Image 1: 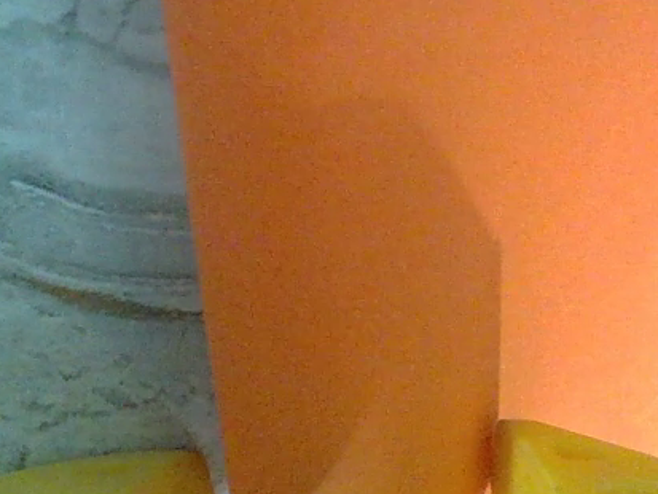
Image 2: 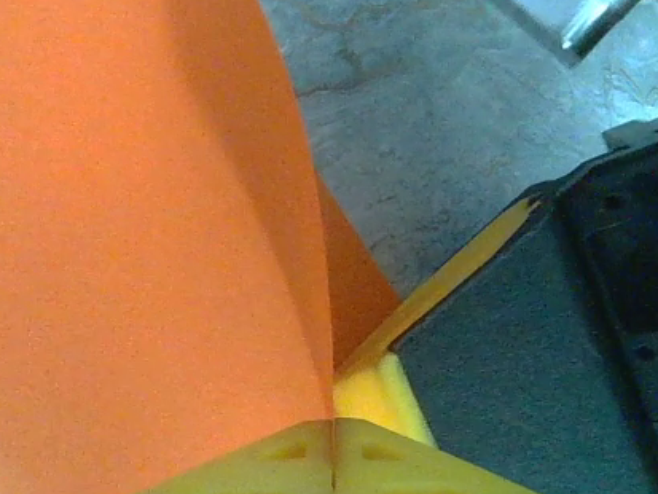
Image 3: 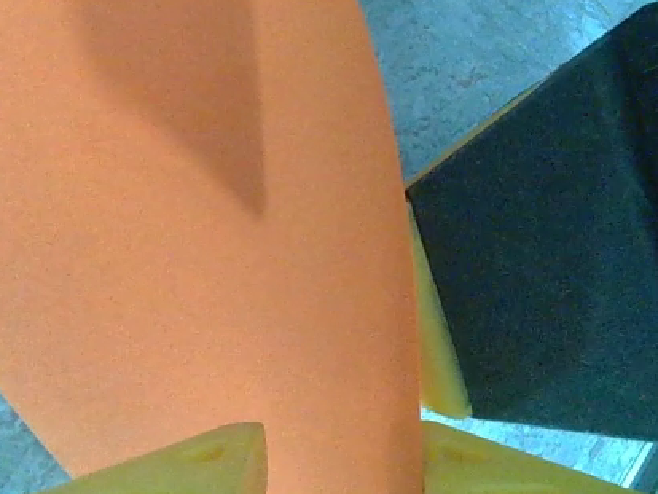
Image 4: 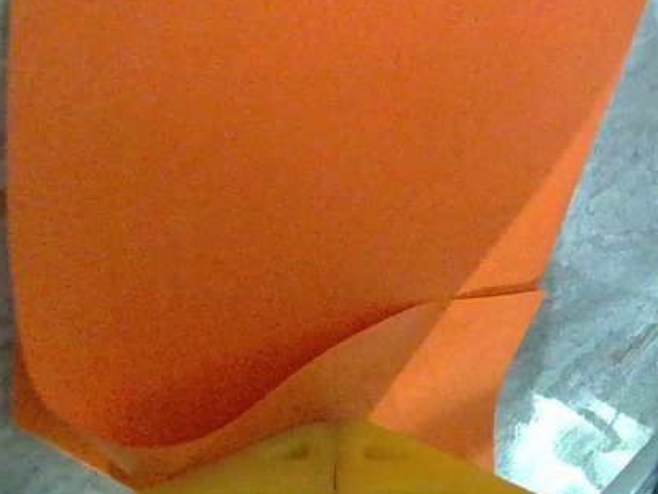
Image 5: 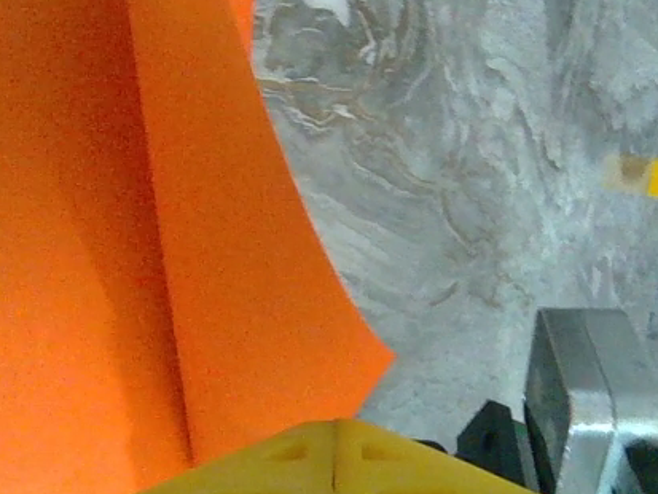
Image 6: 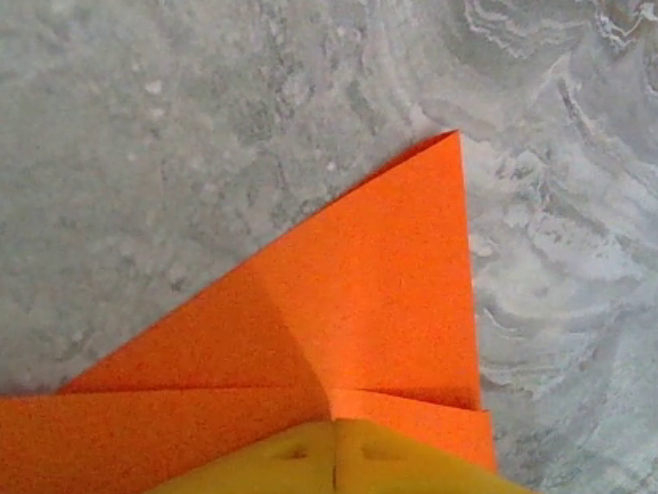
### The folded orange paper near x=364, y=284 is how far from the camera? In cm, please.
about 8.8cm

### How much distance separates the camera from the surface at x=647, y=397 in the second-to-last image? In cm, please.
about 14.5cm

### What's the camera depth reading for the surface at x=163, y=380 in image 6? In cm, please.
about 6.9cm

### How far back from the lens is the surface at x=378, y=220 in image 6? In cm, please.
about 8.6cm

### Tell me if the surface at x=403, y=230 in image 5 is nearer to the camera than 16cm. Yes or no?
no

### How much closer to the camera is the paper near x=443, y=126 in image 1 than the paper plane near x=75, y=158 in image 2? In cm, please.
5.0cm

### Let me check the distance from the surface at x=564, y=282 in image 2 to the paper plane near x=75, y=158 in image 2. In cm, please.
about 9.6cm

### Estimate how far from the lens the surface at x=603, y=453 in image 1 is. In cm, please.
about 7.9cm

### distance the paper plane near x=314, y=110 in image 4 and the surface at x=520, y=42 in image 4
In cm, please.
about 3.7cm

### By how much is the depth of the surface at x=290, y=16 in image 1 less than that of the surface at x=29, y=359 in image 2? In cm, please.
5.4cm

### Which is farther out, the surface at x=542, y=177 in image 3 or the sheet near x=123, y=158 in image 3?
the sheet near x=123, y=158 in image 3

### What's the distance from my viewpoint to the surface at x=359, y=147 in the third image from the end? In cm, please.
about 7.2cm

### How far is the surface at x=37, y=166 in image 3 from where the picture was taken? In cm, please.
about 11.8cm

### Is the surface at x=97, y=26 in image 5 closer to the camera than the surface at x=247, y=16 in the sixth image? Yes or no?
no

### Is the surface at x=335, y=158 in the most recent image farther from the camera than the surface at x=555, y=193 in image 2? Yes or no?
no

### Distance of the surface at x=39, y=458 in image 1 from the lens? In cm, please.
about 8.1cm

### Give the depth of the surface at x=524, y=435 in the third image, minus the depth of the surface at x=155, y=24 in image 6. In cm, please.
13.9cm

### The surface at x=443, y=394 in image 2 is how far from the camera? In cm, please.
about 11.4cm

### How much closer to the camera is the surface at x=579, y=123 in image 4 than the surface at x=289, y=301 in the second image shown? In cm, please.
4.1cm

